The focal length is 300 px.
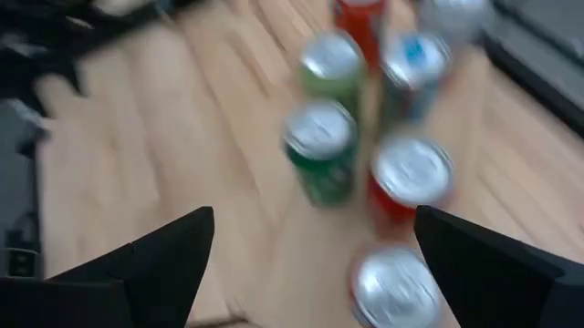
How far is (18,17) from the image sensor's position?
535mm

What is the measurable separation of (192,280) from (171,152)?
421 mm

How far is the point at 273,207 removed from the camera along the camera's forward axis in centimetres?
39.8

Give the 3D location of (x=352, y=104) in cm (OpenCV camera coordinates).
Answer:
(6.6, -6.5, 30.9)

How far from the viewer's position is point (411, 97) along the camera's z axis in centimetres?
26.4

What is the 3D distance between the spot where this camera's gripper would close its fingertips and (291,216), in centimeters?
23.6

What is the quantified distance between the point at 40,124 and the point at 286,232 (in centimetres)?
55.2

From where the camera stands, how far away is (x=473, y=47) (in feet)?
1.270

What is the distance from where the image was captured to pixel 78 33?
0.623 metres

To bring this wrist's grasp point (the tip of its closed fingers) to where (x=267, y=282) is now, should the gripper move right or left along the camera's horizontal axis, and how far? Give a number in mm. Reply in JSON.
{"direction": "left", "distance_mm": 34}

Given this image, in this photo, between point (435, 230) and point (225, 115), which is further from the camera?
point (225, 115)

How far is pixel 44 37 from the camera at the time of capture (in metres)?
0.578

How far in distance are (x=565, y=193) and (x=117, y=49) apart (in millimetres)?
783

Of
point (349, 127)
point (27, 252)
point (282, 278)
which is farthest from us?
point (27, 252)

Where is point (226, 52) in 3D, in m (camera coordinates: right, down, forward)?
(-0.116, -0.211, 0.544)

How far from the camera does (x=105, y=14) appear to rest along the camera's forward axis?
0.599m

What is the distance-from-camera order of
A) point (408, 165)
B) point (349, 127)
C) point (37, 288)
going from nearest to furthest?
point (37, 288) → point (408, 165) → point (349, 127)

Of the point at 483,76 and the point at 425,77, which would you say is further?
the point at 483,76

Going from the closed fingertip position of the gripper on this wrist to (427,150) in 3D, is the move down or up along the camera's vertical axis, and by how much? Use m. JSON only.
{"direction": "up", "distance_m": 0.030}

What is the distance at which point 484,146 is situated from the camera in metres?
0.369

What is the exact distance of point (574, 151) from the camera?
1.145 feet

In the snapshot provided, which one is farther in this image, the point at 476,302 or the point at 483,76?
the point at 483,76

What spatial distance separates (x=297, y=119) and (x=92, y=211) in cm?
39.2

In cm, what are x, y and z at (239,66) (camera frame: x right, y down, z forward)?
(-8.9, -17.8, 52.3)

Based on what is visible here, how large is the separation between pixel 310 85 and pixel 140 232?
0.325m

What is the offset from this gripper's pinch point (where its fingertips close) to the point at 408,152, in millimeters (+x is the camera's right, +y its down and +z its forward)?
(78, -29, 111)

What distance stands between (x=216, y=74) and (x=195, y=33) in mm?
131
